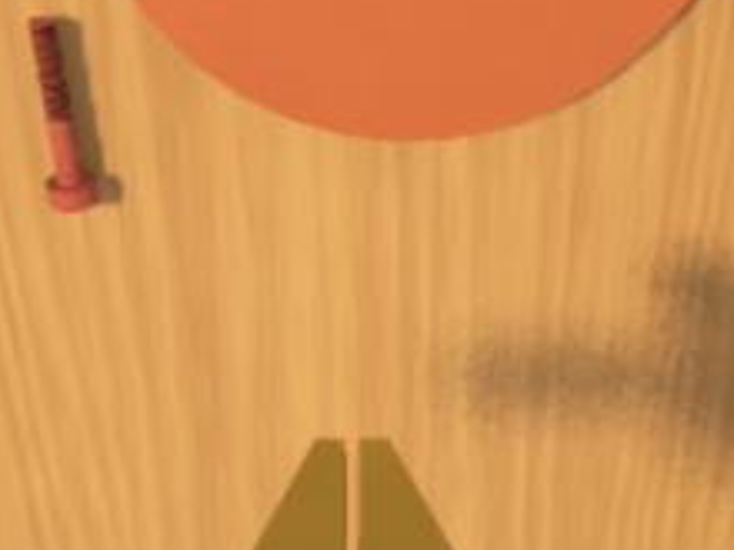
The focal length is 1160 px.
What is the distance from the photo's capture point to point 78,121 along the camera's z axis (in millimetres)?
174

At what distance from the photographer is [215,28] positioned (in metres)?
0.16

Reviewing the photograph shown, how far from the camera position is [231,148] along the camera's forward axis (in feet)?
0.58

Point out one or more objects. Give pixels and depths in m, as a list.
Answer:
- bolt [61,128]: 0.168 m

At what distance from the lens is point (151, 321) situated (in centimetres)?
19.1

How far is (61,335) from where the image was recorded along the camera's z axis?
0.19 m

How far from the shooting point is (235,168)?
0.583 feet
